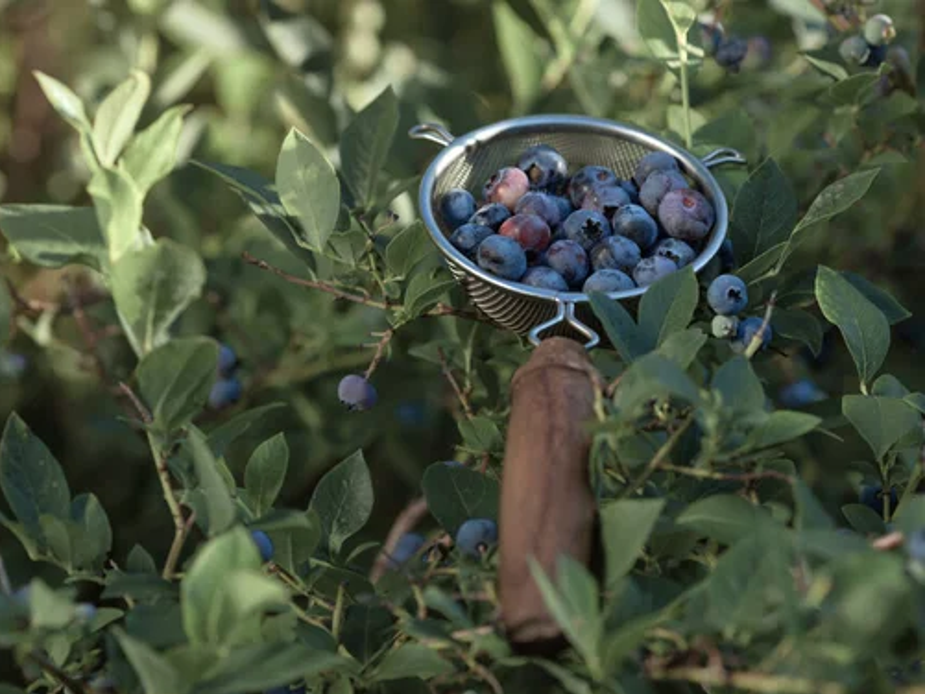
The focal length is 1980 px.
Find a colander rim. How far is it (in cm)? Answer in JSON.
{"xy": [565, 126], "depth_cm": 62.8}
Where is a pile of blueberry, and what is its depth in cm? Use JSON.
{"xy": [580, 224], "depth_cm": 58.5}
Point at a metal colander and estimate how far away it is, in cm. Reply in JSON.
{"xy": [576, 152], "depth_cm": 63.2}
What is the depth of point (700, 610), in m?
0.443
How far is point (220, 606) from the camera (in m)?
0.451
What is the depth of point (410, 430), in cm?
76.5
